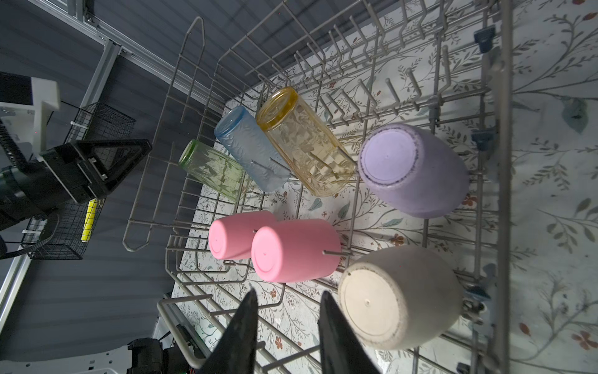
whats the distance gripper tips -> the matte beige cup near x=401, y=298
0.086m
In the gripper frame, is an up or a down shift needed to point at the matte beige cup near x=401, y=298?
down
